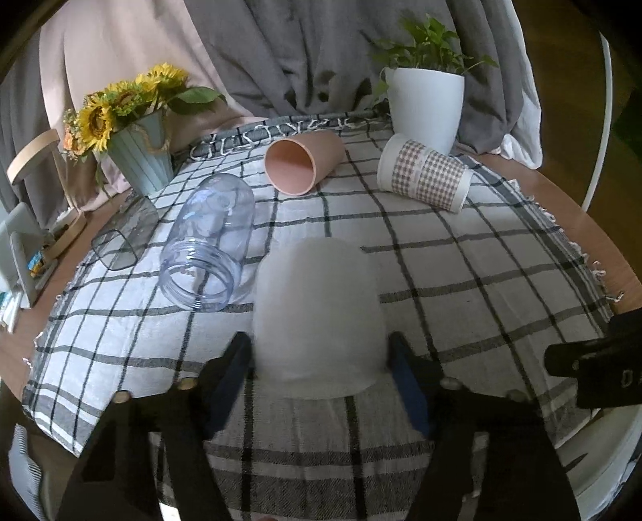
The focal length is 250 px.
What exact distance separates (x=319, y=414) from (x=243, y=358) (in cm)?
5.6

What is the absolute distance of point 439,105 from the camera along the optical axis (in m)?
0.285

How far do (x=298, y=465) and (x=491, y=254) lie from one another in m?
0.222

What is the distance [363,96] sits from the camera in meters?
0.439

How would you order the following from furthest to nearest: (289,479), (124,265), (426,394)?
1. (124,265)
2. (289,479)
3. (426,394)

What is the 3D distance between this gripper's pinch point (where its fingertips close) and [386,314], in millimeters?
56

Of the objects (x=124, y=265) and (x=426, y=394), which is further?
(x=124, y=265)

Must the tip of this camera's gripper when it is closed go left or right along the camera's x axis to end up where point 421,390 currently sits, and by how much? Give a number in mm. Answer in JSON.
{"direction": "right", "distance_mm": 35}

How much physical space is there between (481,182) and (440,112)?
134 mm

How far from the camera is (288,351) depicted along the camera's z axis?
9.7cm

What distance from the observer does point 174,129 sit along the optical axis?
428mm

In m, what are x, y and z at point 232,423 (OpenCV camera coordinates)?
(-0.050, 0.088, 0.118)

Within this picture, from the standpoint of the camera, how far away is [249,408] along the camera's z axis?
0.125 m

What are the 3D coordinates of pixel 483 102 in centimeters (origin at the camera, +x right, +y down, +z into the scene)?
(32.2, -32.9, 31.1)

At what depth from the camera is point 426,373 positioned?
0.259ft

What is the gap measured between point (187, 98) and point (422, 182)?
17.95 inches

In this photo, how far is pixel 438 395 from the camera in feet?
0.221

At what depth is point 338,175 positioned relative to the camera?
1.049ft

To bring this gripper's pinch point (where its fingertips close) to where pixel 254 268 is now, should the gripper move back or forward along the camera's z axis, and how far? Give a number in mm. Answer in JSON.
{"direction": "forward", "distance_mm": 78}

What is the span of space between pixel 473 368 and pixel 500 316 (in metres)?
0.050

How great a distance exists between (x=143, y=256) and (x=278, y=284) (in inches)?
9.68

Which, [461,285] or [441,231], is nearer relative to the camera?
[461,285]

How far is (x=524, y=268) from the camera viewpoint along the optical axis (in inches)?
6.59

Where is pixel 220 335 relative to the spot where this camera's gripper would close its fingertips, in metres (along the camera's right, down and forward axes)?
(-0.070, 0.011, 0.033)

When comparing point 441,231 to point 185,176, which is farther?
point 185,176

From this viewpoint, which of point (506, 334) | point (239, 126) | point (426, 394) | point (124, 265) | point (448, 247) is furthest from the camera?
point (239, 126)

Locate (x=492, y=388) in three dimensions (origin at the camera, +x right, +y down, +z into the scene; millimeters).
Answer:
(106, 71, 109)
